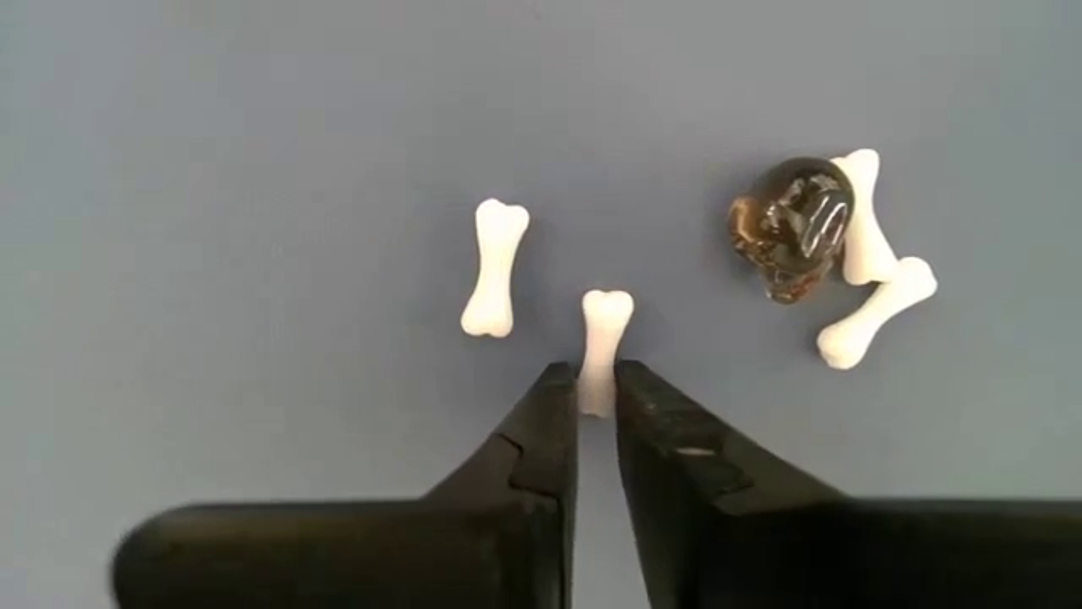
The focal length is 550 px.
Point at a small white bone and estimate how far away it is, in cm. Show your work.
Pixel: (602, 340)
Endpoints: (601, 416), (608, 291)
Size in pixels = sqrt((608 - 601)^2 + (416 - 291)^2) = 125 px
Actual size: about 2.5 cm
Depth = focal length * actual size / size in pixels = 550 * 2.5 / 125 = 11.0 cm
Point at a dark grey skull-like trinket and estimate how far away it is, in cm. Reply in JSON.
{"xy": [790, 225], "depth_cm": 9.0}
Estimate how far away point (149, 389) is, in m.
0.106
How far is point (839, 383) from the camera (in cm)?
11.1
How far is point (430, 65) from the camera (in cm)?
9.5
